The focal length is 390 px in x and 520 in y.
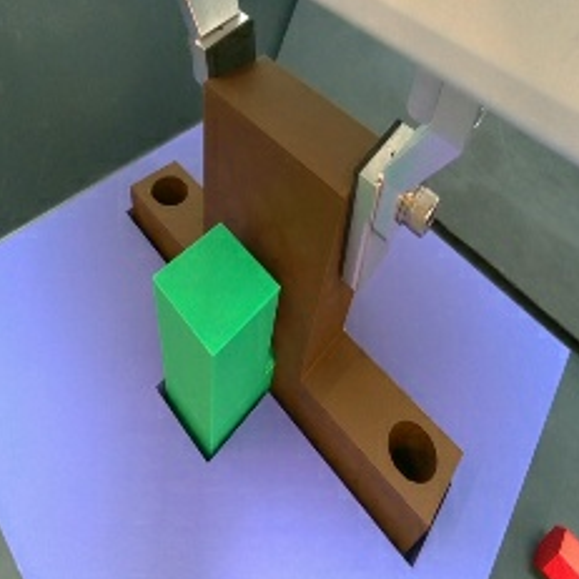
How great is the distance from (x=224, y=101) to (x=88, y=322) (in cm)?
9.9

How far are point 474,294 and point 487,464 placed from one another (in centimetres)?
7.5

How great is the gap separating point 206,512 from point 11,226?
8.22 inches

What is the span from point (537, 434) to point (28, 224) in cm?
31.2

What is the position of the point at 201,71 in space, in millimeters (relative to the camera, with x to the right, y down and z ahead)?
(-31, -59, 137)

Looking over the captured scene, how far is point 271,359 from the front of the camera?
0.164m

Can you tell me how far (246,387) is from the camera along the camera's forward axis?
0.152 m

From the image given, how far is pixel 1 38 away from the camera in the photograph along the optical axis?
0.703 feet

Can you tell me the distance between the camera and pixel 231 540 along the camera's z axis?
14.1 centimetres

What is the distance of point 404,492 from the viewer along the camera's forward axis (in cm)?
14.4

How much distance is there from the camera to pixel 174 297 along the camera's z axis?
0.395 ft

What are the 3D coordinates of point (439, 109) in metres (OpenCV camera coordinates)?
(0.035, -0.032, 0.092)

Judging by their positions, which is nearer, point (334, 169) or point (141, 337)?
point (334, 169)

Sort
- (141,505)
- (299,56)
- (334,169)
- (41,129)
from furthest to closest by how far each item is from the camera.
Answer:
1. (299,56)
2. (41,129)
3. (141,505)
4. (334,169)

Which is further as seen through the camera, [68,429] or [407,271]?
[407,271]

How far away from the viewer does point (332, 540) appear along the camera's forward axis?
5.81 inches

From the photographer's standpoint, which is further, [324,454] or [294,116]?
[324,454]

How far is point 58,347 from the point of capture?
0.163 m

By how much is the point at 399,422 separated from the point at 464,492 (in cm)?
3.7

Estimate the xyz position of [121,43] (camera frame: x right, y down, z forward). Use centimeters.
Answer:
(-11.9, -13.1, 26.8)

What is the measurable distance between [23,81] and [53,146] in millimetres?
35

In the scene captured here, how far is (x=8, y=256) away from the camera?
0.179 m

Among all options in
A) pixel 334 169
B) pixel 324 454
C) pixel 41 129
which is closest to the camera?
pixel 334 169
